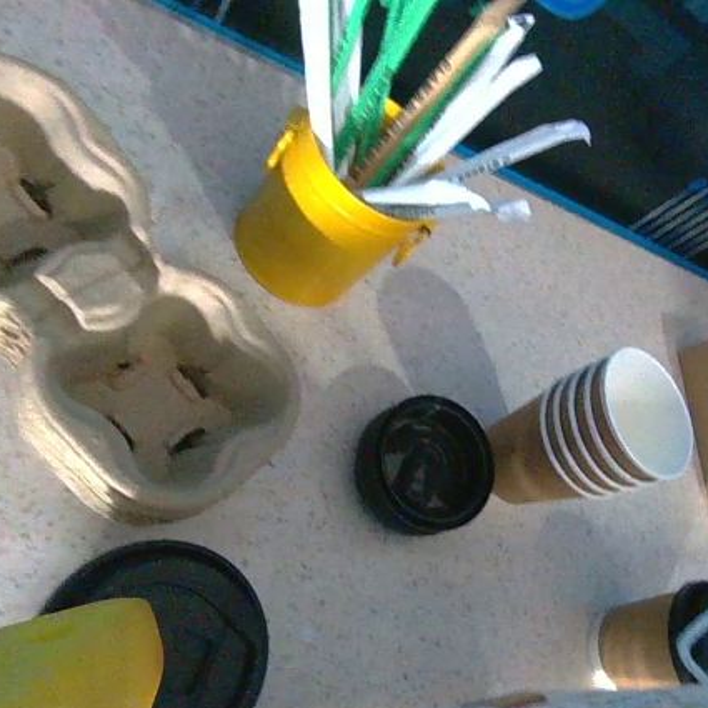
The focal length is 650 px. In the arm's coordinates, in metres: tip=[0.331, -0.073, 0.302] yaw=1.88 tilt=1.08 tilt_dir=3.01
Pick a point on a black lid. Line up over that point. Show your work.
Black lid: at (423, 465)
Spot straight below the gripper: (71, 683)
Offset right in the picture: about 0.175 m
Offset up in the picture: about 0.138 m
Picture right, in the arm's axes = (cos(yaw), sin(yaw)) = (cos(1.88), sin(1.88)) = (-0.304, 0.953)
Picture up, in the arm's axes = (-sin(yaw), cos(yaw)) = (-0.953, -0.304)
Move = offset right * picture right + offset up * picture up = 0.175 * (-0.304, 0.953) + 0.138 * (-0.953, -0.304) = (-0.185, 0.125) m
Goal = tip + move = (0.331, -0.073) + (-0.185, 0.125) = (0.146, 0.052) m
Distance to move = sqrt((-0.185)^2 + 0.125^2) = 0.223 m
Lined up before the move (within 0.02 m)? 0.223 >= 0.02, so no
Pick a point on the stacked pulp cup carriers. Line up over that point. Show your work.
Stacked pulp cup carriers: at (147, 402)
Spot straight below the gripper: (71, 683)
Offset right in the picture: about -0.004 m
Offset up in the picture: about 0.126 m
Picture right, in the arm's axes = (cos(yaw), sin(yaw)) = (cos(1.88), sin(1.88)) = (-0.304, 0.953)
Picture up, in the arm's axes = (-sin(yaw), cos(yaw)) = (-0.953, -0.304)
Move = offset right * picture right + offset up * picture up = -0.004 * (-0.304, 0.953) + 0.126 * (-0.953, -0.304) = (-0.119, -0.042) m
Goal = tip + move = (0.331, -0.073) + (-0.119, -0.042) = (0.212, -0.115) m
Distance to move = sqrt((-0.119)^2 + (-0.042)^2) = 0.126 m
Lined up before the move (within 0.02 m)? 0.126 >= 0.02, so no
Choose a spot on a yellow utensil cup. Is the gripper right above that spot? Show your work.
Yellow utensil cup: at (320, 225)
Spot straight below the gripper: (71, 683)
Offset right in the picture: about 0.060 m
Offset up in the picture: about 0.244 m
Picture right, in the arm's axes = (cos(yaw), sin(yaw)) = (cos(1.88), sin(1.88)) = (-0.304, 0.953)
Picture up, in the arm's axes = (-sin(yaw), cos(yaw)) = (-0.953, -0.304)
Move = offset right * picture right + offset up * picture up = 0.060 * (-0.304, 0.953) + 0.244 * (-0.953, -0.304) = (-0.251, -0.017) m
Goal = tip + move = (0.331, -0.073) + (-0.251, -0.017) = (0.080, -0.090) m
Distance to move = sqrt((-0.251)^2 + (-0.017)^2) = 0.252 m
Lined up (within 0.02 m)? 0.252 >= 0.02, so no
